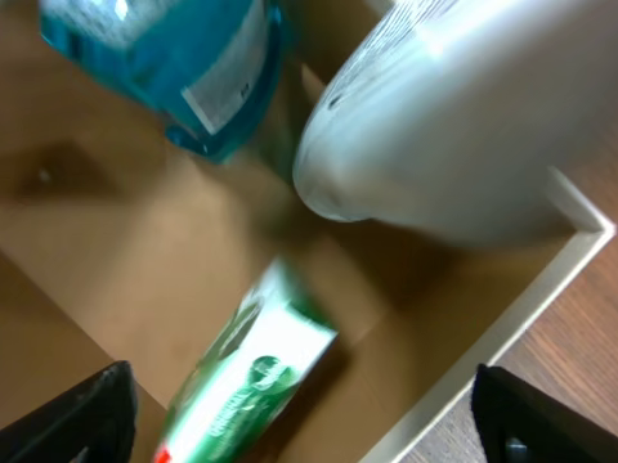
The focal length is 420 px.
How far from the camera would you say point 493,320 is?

Approximately 12.8 centimeters.

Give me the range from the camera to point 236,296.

Approximately 21.9 centimeters.

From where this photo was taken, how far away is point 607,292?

Approximately 23.2 centimeters.

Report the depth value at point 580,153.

Approximately 23.0 centimeters.

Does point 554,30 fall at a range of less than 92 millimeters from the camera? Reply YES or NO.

NO.

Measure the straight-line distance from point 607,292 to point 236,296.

Approximately 20.7 centimeters.

